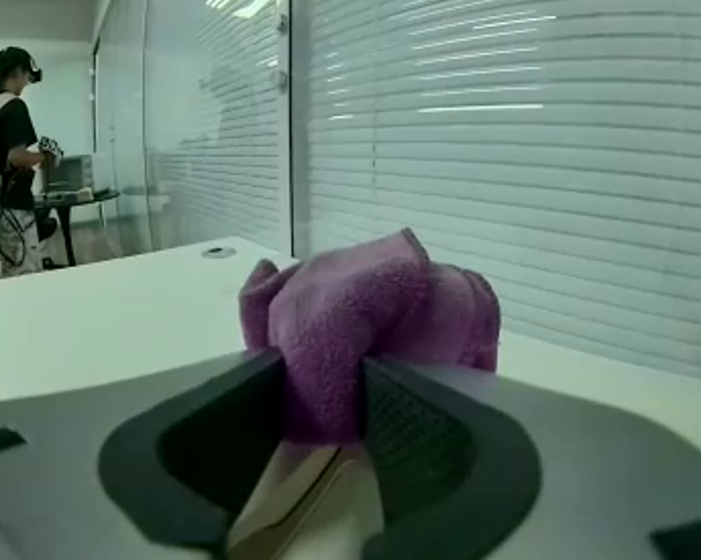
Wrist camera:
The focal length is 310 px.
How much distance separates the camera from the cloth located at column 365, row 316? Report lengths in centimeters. Close to 10.4 cm.
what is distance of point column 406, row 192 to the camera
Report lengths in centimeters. Somewhere near 41.2 cm.
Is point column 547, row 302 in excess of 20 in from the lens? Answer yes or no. No.
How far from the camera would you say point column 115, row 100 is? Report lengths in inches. Around 60.9 in.
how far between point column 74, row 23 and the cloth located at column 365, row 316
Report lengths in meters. Best guess: 5.142 m.
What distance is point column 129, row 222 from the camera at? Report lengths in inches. It's 68.0 in away.
